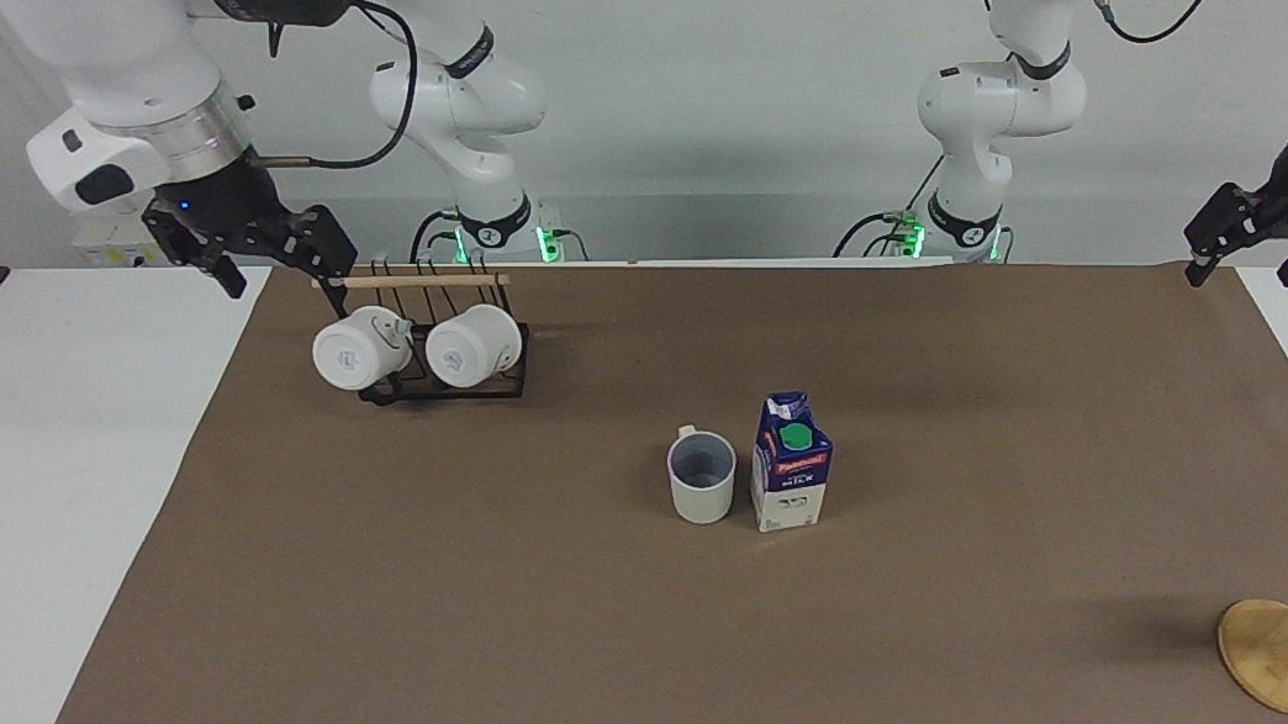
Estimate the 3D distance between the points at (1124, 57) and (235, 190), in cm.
173.0
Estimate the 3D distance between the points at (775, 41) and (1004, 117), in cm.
65.3
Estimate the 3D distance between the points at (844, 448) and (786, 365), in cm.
16.5
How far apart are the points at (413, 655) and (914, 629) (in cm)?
58.1
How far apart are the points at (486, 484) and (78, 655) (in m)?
0.477
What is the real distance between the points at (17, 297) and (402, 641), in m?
0.909
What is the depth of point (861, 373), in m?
1.123
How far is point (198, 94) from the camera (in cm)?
49.7
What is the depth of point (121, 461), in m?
1.007
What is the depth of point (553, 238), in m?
1.385
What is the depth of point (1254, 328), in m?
1.191
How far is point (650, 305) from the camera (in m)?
1.200
